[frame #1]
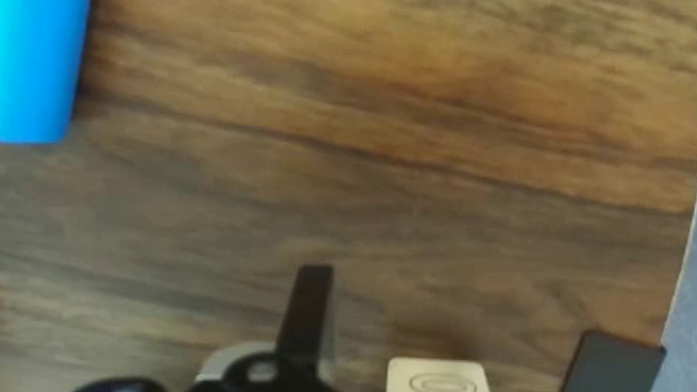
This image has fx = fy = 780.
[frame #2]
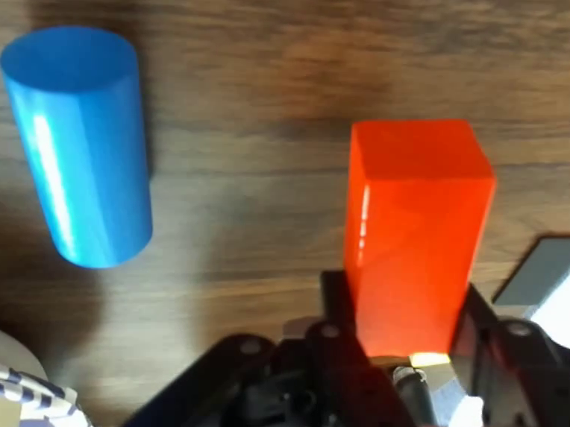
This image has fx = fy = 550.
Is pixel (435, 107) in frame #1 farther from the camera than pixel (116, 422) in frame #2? No
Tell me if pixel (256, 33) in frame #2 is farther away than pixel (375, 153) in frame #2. Yes
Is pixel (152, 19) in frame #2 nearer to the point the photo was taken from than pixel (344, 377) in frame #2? No
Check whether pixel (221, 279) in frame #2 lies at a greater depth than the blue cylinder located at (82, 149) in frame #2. Yes
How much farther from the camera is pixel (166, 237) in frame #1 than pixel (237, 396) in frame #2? 0.125 meters
